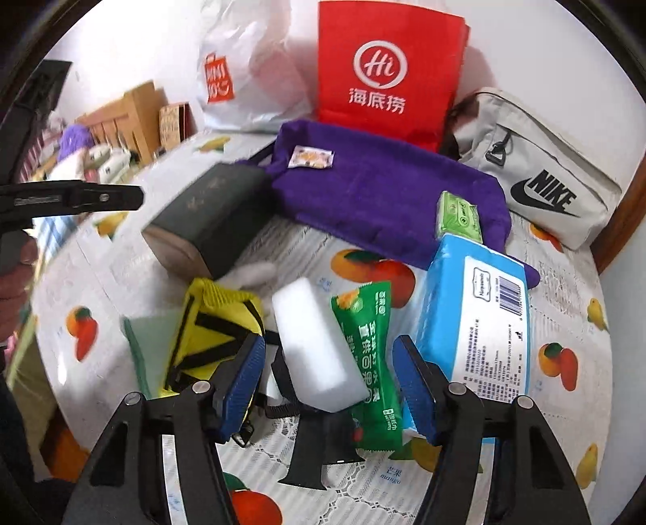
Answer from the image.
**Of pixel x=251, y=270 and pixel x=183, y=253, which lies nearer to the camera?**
Pixel x=183, y=253.

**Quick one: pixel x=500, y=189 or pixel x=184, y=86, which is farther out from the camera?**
Pixel x=184, y=86.

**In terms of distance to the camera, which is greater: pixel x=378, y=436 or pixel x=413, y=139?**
Pixel x=413, y=139.

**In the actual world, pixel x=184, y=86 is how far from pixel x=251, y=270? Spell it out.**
Eight hundred thirteen millimetres.

